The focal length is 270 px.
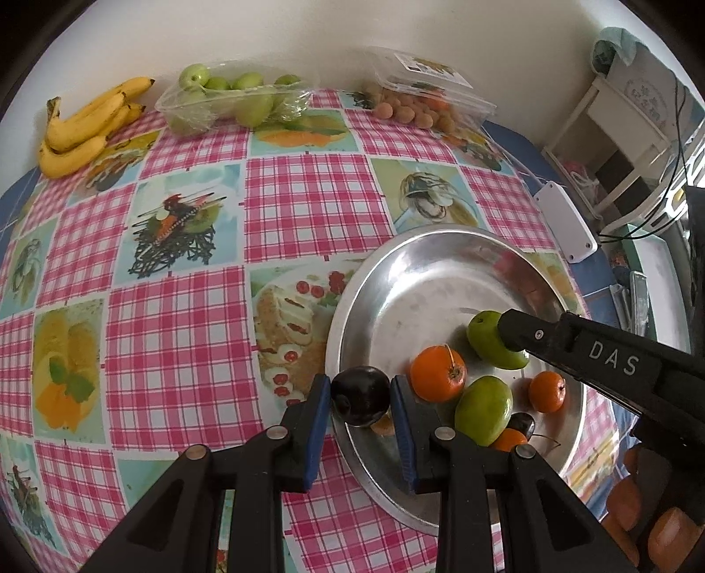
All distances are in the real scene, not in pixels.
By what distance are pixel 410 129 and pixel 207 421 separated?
1.282 feet

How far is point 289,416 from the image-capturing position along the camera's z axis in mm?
89

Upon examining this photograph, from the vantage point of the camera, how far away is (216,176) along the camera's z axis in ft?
0.67

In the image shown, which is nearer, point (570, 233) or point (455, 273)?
point (455, 273)

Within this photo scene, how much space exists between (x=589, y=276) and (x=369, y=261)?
0.36m

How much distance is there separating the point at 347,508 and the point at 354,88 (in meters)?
0.50

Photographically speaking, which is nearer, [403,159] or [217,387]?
[217,387]

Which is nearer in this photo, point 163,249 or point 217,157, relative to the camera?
point 163,249

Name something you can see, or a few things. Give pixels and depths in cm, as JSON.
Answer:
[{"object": "metal bowl", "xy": [423, 265], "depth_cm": 20.1}, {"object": "checked tablecloth", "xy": [176, 331], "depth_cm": 15.4}, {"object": "dark plum", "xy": [360, 396], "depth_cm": 11.3}]

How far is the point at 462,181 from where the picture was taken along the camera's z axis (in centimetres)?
27.4

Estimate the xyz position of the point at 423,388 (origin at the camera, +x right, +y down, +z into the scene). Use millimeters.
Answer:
(40, 47, 155)

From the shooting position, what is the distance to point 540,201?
301 mm

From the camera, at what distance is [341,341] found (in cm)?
14.4

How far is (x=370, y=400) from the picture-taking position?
11.4 centimetres

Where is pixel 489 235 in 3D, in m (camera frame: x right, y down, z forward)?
(0.111, -0.063, 0.203)

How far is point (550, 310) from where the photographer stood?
20.7 centimetres

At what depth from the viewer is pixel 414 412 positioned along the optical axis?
0.09 metres

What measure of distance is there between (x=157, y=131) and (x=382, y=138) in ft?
0.97
